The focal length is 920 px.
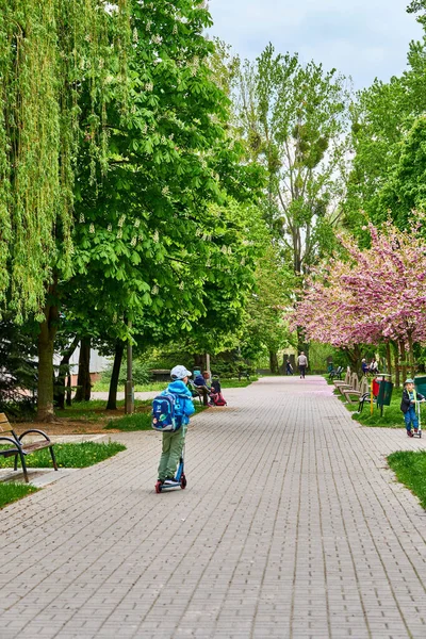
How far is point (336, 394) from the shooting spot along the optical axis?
40375 mm

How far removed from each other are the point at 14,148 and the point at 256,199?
11457mm

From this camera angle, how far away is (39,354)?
76.1ft

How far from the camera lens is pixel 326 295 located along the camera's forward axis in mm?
42281

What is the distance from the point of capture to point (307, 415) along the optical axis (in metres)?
26.9

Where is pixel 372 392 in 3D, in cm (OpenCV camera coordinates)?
(421, 193, 2439)

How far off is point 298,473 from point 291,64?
55.8m

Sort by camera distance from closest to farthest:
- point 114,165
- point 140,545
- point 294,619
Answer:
point 294,619
point 140,545
point 114,165

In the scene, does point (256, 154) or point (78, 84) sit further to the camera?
point (256, 154)

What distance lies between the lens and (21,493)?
11.7m

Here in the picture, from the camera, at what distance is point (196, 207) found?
22.1m

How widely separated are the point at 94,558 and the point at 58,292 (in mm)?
14436

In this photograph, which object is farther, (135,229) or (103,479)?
(135,229)

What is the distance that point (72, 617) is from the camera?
6098 mm

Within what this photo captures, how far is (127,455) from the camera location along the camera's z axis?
1664 cm

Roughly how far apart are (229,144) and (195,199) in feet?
6.47

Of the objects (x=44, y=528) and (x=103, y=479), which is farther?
(x=103, y=479)

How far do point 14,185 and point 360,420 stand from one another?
1450cm

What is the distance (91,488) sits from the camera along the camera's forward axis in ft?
40.7

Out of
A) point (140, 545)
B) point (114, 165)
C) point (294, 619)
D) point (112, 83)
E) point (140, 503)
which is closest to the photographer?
point (294, 619)

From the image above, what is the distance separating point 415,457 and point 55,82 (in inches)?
310

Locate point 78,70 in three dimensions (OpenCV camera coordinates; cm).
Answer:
(-215, -397, 1476)

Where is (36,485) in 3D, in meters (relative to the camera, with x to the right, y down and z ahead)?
(-2.40, 2.26, 12.59)
